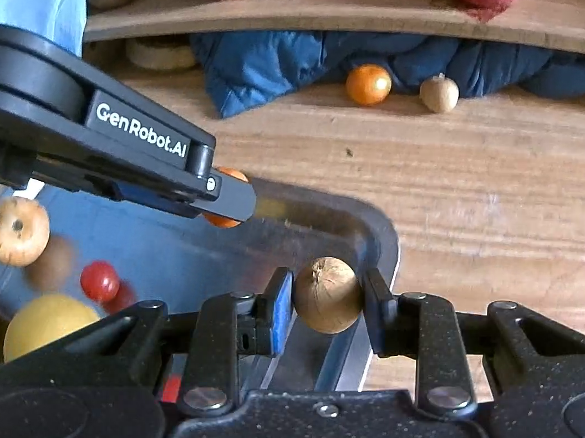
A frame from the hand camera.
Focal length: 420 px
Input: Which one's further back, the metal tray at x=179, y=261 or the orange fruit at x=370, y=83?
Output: The orange fruit.
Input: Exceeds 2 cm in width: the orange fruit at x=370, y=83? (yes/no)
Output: Yes.
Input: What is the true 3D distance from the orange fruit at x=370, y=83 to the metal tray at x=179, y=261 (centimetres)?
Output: 17.8 cm.
